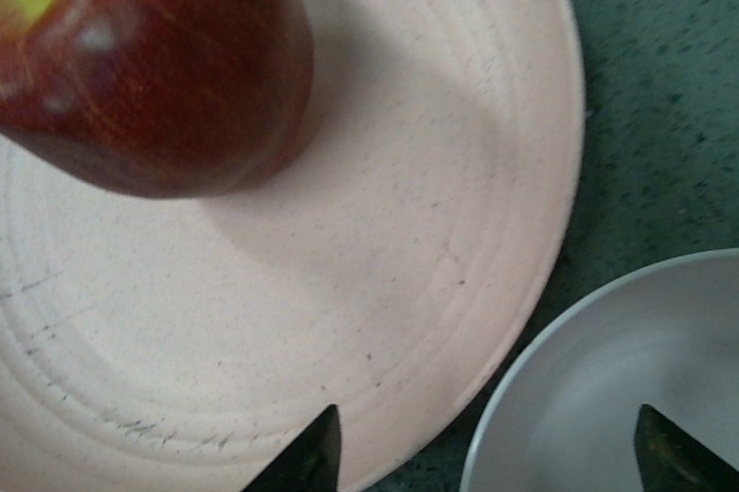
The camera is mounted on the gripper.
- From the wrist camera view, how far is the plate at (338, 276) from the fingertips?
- Around 8.4cm to the plate at (338, 276).
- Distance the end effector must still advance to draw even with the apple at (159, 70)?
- Around 4.3cm forward.
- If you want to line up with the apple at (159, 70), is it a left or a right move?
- Left, no doubt.
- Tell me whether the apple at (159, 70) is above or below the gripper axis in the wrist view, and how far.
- 5.4cm up relative to the gripper axis.
